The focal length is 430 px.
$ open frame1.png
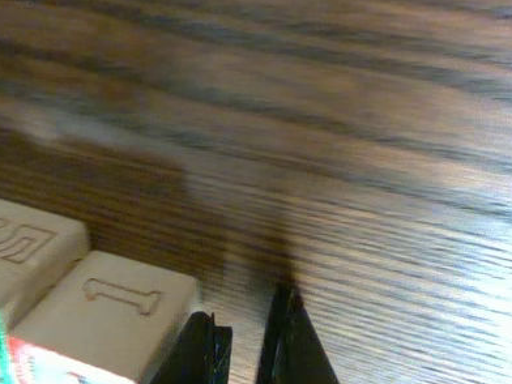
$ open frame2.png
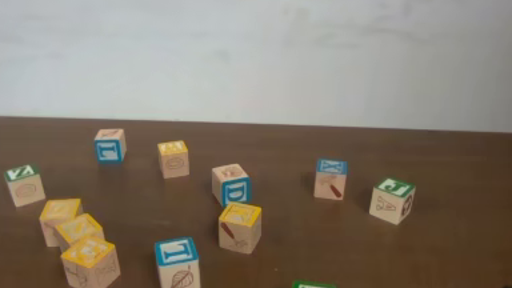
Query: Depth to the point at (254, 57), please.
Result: 59.6 cm
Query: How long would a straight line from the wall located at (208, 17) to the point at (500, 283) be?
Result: 44.1 cm
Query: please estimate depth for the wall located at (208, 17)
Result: 57.5 cm
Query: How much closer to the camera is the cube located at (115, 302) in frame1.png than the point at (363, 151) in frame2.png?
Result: 46.8 cm
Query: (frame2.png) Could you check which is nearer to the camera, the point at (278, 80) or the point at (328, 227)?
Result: the point at (328, 227)
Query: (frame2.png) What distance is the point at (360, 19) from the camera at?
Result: 56.8 cm
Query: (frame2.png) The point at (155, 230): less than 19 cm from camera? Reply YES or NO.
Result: NO
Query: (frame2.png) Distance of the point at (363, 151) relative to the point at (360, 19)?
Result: 16.7 cm
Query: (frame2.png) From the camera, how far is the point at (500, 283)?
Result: 34.9 cm
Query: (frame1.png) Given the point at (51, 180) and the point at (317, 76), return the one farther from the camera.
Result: the point at (51, 180)
